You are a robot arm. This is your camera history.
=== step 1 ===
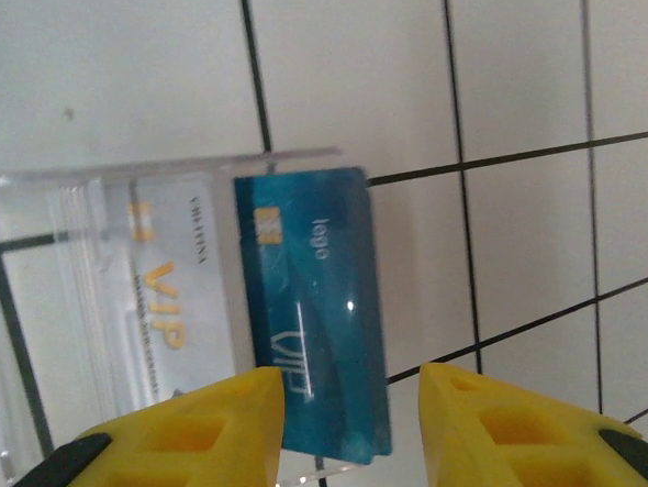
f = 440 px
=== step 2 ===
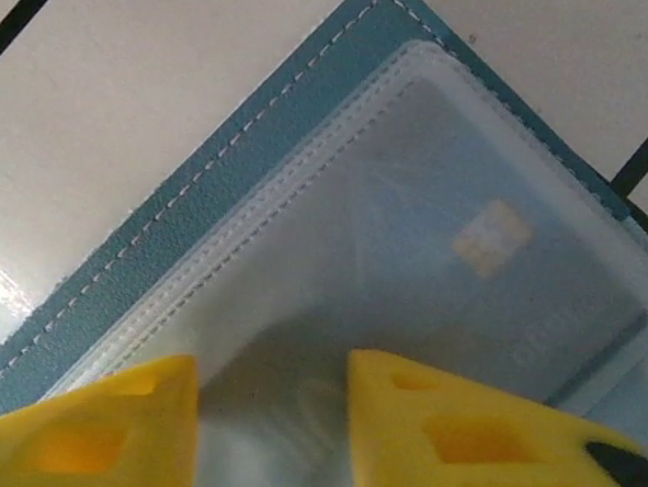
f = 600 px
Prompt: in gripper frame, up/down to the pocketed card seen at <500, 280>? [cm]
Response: 1.4 centimeters up

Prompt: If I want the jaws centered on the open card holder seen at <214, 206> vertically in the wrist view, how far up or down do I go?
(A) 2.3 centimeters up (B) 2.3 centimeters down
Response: A

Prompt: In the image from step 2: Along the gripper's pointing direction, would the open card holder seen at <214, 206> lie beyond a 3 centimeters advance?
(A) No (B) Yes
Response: A

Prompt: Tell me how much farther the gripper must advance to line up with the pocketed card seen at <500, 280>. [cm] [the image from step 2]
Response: 0.8 centimeters

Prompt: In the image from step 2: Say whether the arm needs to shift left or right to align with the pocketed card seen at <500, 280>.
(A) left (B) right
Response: B

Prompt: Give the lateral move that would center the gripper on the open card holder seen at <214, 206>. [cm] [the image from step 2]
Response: 0.9 centimeters left

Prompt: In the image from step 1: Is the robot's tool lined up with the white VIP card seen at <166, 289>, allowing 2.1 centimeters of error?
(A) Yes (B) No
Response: B

